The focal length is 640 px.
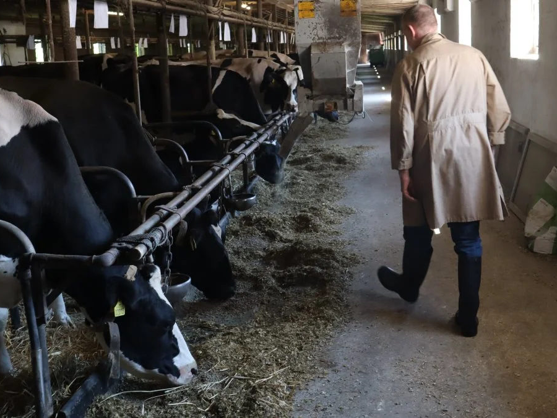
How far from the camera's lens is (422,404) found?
2.82 m

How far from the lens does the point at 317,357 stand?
329cm

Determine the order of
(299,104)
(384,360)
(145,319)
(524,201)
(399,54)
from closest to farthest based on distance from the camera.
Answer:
(145,319), (384,360), (524,201), (299,104), (399,54)

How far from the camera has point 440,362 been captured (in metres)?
3.20

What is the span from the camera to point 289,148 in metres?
8.07

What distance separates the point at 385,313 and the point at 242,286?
102cm

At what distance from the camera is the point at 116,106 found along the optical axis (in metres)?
4.25

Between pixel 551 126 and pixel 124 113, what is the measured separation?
11.5 feet

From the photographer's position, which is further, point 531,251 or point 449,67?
point 531,251

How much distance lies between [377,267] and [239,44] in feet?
25.8

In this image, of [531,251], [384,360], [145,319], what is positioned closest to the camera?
[145,319]

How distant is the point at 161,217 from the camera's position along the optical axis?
9.10 ft

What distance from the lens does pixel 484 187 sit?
3415mm

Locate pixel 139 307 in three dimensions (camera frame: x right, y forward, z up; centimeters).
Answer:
(-57, 266, -41)

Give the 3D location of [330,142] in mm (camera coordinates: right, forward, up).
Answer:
(863, 10661, 1115)

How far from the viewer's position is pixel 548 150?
211 inches

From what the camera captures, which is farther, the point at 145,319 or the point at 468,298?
the point at 468,298

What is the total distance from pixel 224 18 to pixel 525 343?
5234mm

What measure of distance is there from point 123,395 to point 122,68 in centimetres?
533

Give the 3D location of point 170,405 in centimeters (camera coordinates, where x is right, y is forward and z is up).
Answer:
(-47, 281, -86)

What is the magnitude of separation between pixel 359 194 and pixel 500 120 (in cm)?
351

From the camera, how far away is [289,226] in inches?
224

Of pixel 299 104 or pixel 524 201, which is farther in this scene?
pixel 299 104
